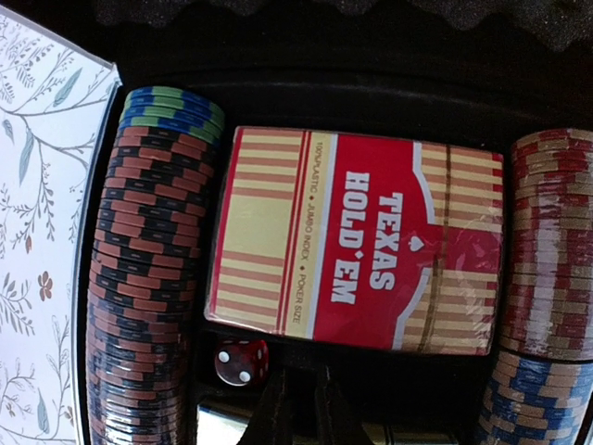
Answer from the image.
measured depth of the tan-red card pack at column 357, row 242 (mm) = 91
measured depth of the spot at pixel column 155, row 366 (mm) = 85
measured depth of the spot at pixel column 302, row 236 (mm) = 93
measured depth of the spot at pixel column 219, row 280 (mm) = 96
